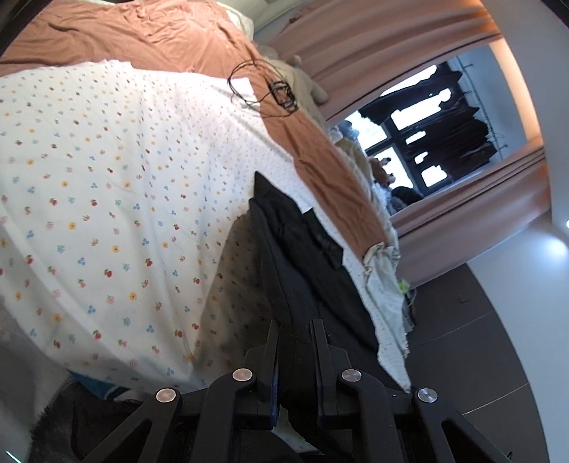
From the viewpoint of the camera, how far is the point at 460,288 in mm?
1762

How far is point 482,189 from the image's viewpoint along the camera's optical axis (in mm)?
1510

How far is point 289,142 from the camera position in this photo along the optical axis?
35.19 inches

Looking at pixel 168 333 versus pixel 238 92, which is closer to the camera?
pixel 168 333

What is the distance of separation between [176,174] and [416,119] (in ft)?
8.879

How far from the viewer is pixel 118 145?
9.62 inches

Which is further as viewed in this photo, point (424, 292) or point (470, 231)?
point (424, 292)

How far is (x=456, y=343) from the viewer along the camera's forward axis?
1.408 meters

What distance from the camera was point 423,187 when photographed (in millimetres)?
2564

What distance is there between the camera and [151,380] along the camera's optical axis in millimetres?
163

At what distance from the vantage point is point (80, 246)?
158mm

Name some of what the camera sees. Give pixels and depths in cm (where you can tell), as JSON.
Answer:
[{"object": "black shirt", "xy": [313, 264]}, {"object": "orange sheet", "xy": [139, 37]}, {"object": "flower-print bedspread", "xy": [110, 191], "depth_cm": 21.1}, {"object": "black cable", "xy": [268, 85]}]

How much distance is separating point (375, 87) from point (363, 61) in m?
0.218

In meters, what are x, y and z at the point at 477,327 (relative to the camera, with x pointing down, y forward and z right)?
(0.685, 1.379, 1.479)

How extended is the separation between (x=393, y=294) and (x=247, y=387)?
1.298 meters

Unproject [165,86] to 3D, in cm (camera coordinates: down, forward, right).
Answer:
(-31.6, 42.2, -25.2)

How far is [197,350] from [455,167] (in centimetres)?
249.6

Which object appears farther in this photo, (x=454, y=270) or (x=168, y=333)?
(x=454, y=270)
